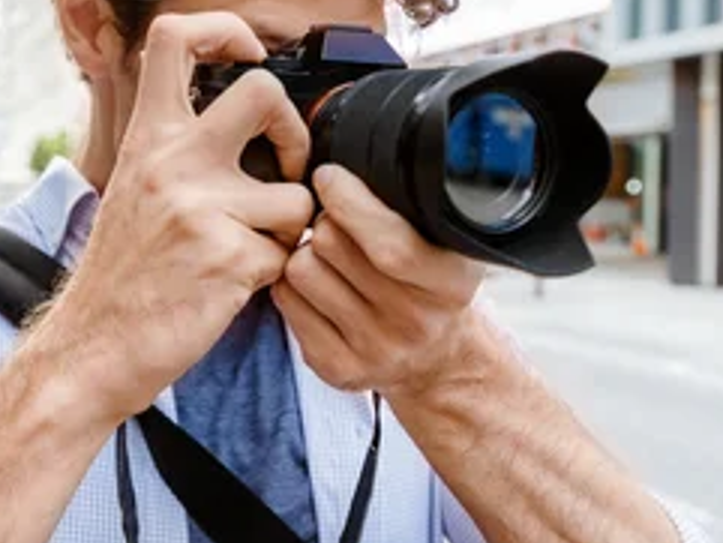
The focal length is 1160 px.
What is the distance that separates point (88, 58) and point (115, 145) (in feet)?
0.33

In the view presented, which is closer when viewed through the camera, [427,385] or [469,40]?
[427,385]

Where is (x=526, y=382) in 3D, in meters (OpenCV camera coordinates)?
(0.14, 0.10, 1.07)

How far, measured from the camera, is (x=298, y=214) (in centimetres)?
88

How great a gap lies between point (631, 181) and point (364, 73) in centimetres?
3238

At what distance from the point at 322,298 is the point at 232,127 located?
0.15m

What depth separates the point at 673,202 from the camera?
22.1 metres

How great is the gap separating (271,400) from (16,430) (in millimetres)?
453

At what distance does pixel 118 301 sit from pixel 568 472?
0.49 metres

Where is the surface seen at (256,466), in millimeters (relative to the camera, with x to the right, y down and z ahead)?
(-111, 204, 1224)

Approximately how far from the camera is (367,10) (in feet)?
4.01

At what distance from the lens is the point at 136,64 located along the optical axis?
45.4 inches

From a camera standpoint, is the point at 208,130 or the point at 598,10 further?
the point at 598,10

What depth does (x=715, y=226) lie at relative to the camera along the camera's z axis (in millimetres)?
21514

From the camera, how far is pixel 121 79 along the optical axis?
45.9 inches

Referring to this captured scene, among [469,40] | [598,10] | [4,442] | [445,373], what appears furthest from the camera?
[598,10]

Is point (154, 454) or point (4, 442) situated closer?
point (4, 442)

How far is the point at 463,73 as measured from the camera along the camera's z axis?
85 centimetres

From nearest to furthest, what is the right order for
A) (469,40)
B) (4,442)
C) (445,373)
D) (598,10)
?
(4,442), (445,373), (469,40), (598,10)

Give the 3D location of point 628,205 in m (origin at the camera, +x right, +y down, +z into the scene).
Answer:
(6.83, -1.78, 32.00)

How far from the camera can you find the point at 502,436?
1.07 metres

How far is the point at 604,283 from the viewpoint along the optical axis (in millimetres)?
22111

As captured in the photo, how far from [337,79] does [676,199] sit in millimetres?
21650
